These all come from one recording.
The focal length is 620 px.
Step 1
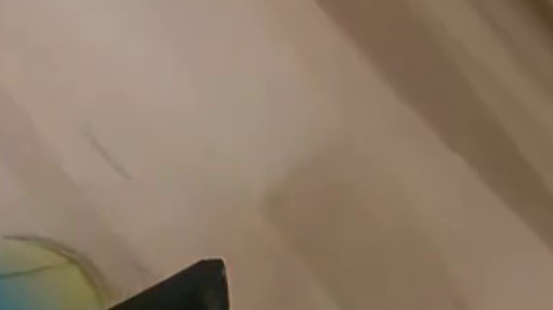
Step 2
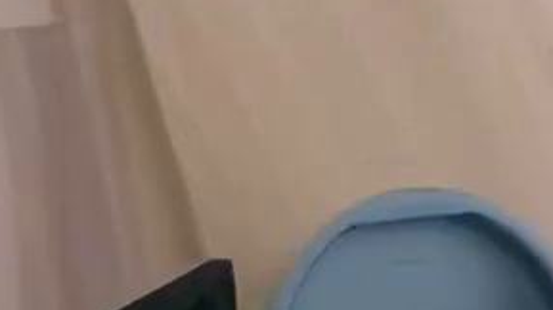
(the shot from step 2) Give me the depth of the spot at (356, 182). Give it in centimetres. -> 18 cm.
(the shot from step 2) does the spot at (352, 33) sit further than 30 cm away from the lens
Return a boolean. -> False
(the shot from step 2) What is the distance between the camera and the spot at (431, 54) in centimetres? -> 20 cm.
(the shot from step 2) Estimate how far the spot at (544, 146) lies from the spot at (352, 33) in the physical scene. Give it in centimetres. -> 7 cm.
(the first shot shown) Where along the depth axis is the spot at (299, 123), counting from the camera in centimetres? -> 23 cm.
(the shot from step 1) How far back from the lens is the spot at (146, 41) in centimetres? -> 24 cm.
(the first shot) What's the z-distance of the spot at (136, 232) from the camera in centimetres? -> 23 cm.
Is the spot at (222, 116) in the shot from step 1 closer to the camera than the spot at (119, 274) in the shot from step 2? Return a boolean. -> False
